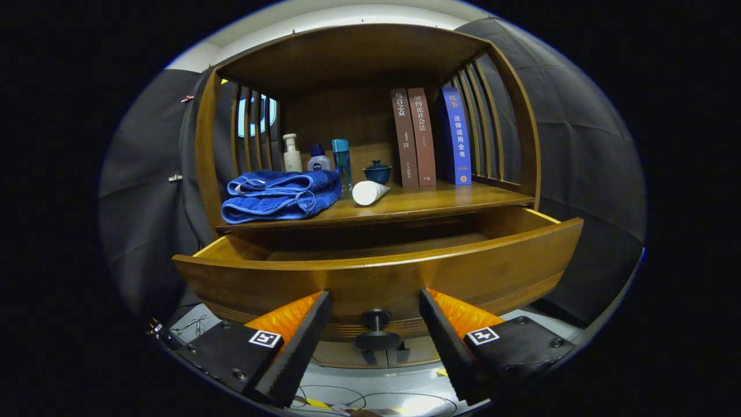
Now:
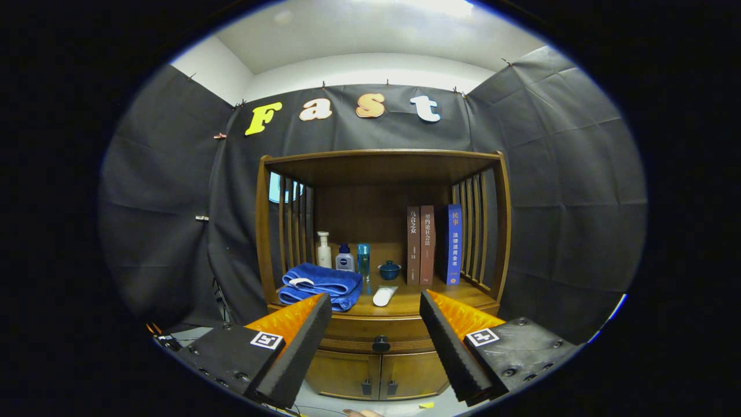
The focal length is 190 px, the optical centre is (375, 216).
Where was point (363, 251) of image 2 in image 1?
[341, 148]
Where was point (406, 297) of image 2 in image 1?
[403, 196]
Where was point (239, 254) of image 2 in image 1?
hidden
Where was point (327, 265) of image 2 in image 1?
[296, 171]
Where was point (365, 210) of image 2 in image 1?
[341, 112]
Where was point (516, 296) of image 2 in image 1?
hidden
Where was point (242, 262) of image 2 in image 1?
hidden
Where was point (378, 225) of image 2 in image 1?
[358, 126]
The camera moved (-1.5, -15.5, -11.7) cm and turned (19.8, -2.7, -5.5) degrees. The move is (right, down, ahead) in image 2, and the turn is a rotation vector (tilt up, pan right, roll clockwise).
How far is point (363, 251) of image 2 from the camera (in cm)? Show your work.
Match in image 1: (341, 148)
Lens distortion: too large to triangulate
Estimated depth ≈ 56.7 cm
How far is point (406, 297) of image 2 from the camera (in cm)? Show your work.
Match in image 1: (403, 196)
Lens distortion: too large to triangulate
Estimated depth ≈ 42.6 cm
